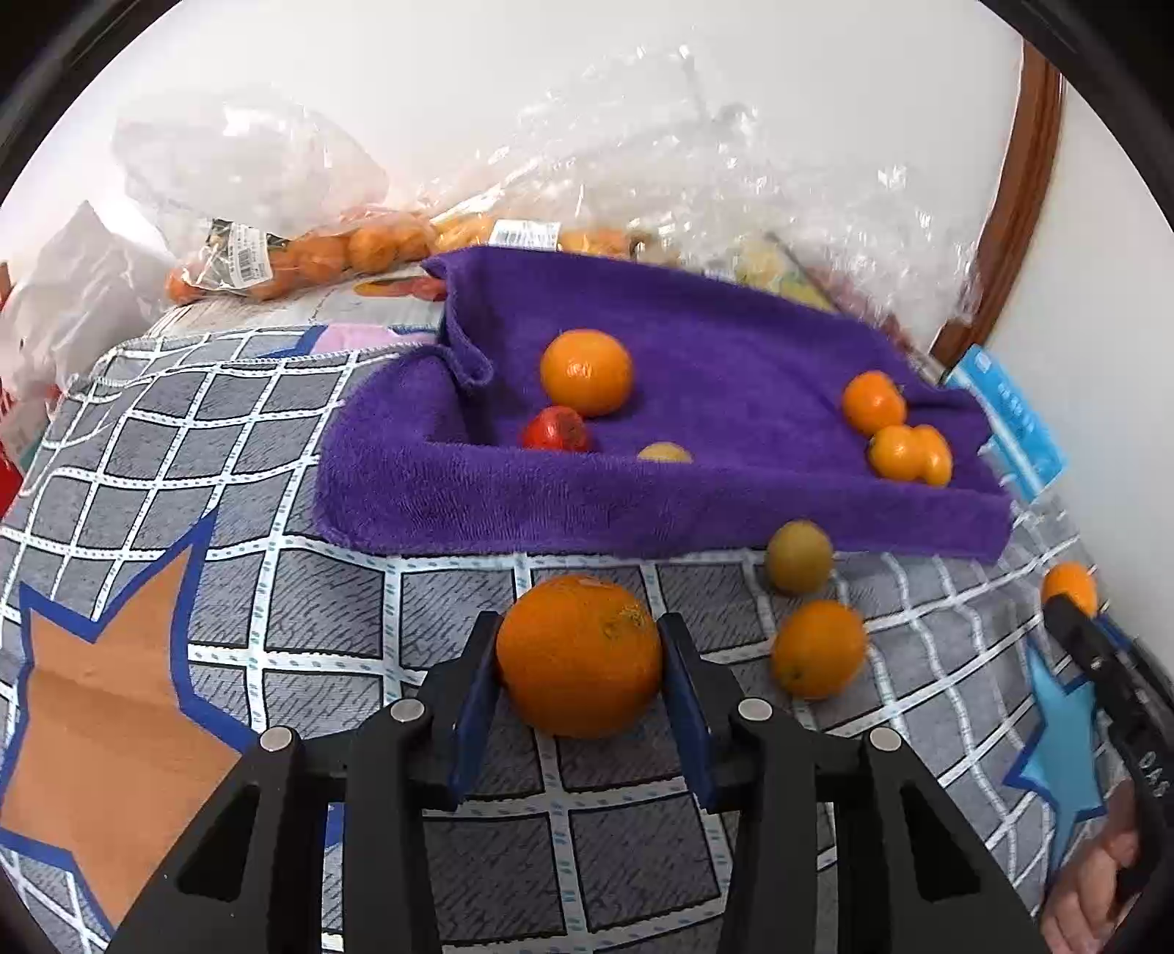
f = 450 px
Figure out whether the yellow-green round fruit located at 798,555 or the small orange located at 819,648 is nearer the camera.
small orange
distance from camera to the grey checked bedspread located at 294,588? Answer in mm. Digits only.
114
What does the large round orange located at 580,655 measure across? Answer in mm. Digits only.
38
